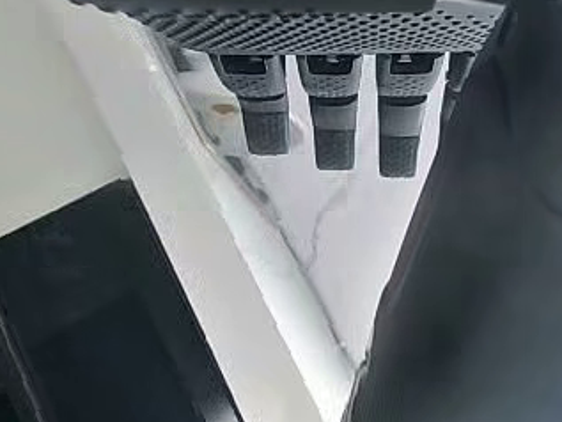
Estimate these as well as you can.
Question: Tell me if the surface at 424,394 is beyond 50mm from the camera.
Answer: Yes.

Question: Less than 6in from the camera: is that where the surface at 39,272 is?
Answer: No.

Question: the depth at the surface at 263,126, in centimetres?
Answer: 17.0cm.

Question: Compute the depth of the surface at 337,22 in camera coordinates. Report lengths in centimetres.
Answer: 8.0cm.

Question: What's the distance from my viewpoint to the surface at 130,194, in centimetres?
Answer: 33.2cm.

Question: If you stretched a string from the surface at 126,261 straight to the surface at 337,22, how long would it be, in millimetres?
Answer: 276mm.

